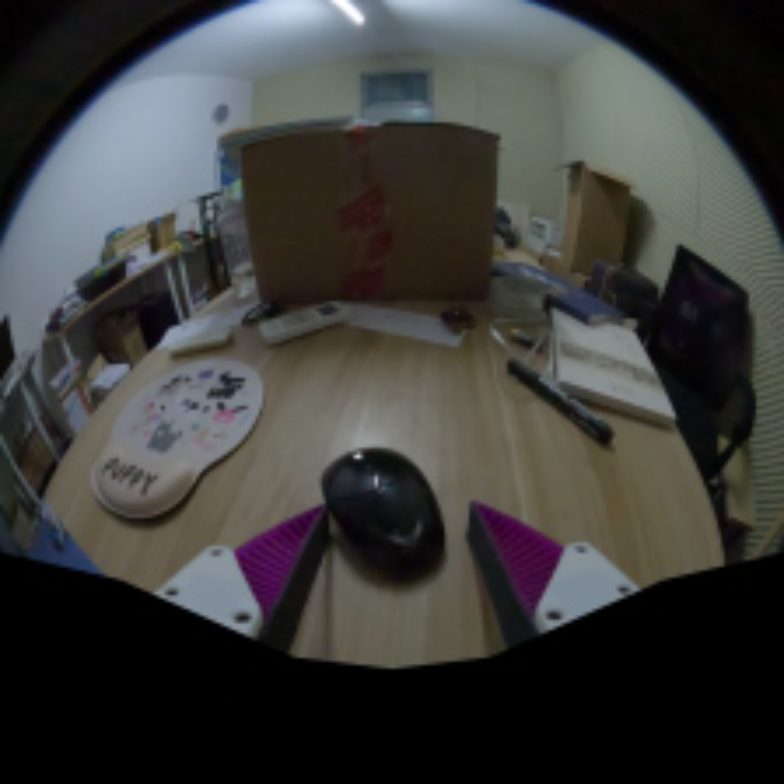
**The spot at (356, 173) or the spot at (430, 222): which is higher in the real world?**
the spot at (356, 173)

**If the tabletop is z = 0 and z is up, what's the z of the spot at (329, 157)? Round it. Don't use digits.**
twenty-six centimetres

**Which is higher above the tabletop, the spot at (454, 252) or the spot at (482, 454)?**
the spot at (454, 252)

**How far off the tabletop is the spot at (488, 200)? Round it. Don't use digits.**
eighteen centimetres

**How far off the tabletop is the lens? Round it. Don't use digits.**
nineteen centimetres

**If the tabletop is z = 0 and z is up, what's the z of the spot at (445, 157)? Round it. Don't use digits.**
twenty-five centimetres

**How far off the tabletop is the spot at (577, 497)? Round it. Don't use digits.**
zero centimetres

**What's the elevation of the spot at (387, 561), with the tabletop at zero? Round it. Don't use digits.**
two centimetres

